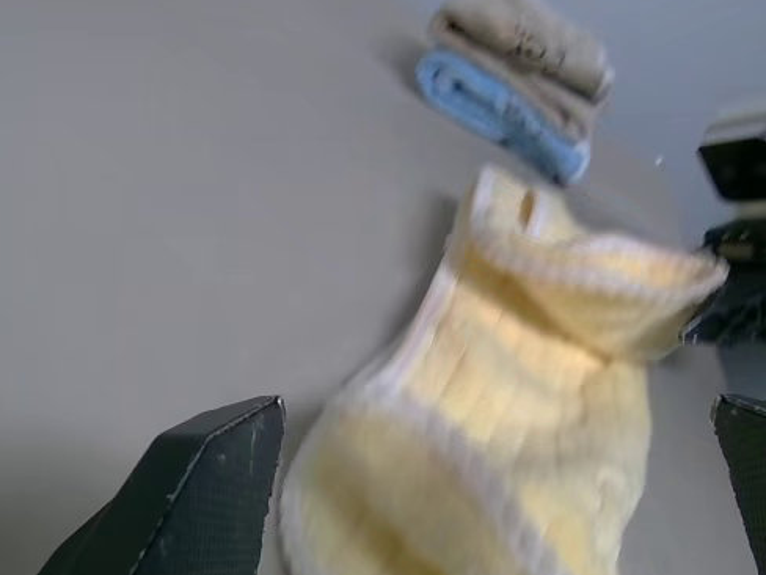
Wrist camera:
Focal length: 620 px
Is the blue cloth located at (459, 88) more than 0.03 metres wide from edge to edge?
Yep.
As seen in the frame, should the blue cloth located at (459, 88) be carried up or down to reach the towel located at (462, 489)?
Down.
